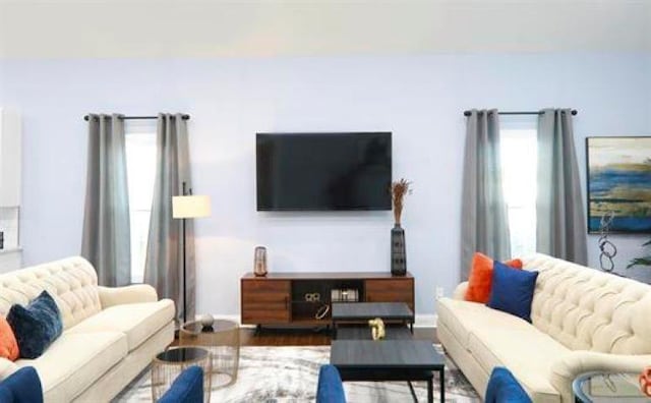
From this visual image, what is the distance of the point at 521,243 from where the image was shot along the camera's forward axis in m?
5.80

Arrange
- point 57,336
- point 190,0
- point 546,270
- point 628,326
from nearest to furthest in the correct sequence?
point 628,326, point 57,336, point 546,270, point 190,0

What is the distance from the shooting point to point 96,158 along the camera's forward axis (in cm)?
562

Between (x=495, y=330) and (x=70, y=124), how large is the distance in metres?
4.98

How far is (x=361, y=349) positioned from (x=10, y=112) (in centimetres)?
483

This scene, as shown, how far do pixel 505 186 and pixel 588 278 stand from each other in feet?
7.91

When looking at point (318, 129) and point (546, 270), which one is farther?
point (318, 129)

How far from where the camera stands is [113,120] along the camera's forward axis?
5641 millimetres

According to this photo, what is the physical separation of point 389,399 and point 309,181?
2695 mm

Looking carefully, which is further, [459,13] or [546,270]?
[459,13]

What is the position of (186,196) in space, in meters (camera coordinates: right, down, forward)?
(-1.38, -0.05, 5.09)

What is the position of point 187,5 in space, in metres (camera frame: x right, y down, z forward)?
(-1.39, -1.97, 5.16)

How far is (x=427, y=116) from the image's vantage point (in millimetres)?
5703

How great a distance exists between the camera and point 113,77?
18.9 feet

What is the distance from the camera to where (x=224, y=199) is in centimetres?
573

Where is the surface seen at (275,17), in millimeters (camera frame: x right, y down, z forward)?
(-516, -1881, 5242)

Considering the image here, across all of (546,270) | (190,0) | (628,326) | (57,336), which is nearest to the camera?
(628,326)

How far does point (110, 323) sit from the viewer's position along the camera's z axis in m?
3.73

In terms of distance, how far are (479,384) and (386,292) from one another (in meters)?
2.02

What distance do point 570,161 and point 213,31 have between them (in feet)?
13.3

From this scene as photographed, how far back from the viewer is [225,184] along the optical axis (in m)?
5.73

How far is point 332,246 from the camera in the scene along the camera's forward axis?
18.7ft

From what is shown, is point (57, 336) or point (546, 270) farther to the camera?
point (546, 270)
